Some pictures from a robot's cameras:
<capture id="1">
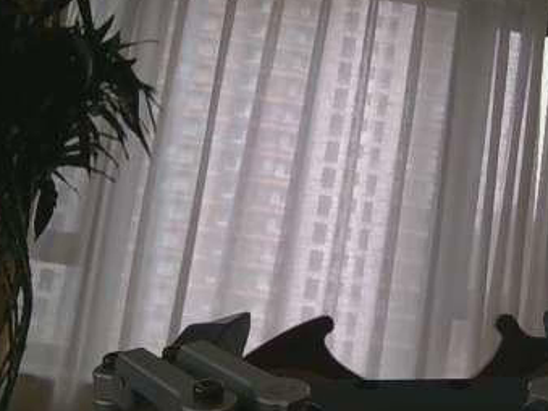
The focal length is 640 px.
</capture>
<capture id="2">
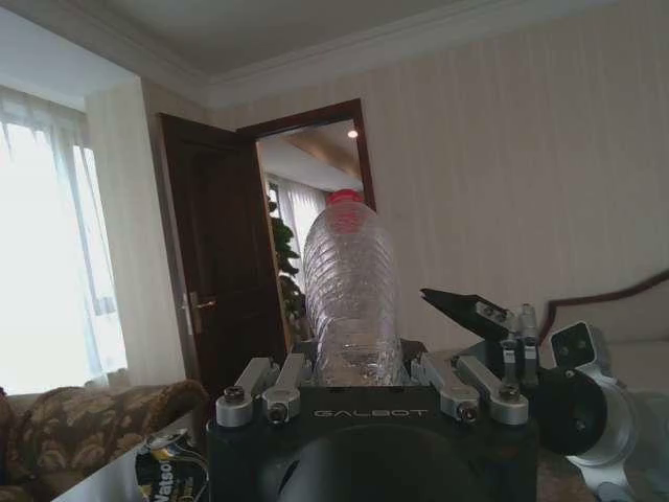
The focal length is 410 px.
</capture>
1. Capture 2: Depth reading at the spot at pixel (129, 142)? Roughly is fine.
I'd say 231 cm.
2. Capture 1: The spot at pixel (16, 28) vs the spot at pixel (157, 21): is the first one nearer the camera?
Yep.
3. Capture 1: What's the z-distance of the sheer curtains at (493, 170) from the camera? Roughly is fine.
Roughly 246 cm from the viewpoint.
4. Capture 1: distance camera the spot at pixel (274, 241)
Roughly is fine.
Approximately 247 cm.
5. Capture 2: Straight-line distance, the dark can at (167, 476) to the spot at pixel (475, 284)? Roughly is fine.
Close to 225 cm.
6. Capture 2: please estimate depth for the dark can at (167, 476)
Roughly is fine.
Approximately 52 cm.
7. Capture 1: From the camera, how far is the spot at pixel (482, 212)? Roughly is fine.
245 cm from the camera.
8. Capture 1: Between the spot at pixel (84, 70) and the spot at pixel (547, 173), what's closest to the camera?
The spot at pixel (84, 70) is closest.
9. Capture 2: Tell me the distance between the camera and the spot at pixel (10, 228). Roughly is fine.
Approximately 236 cm.
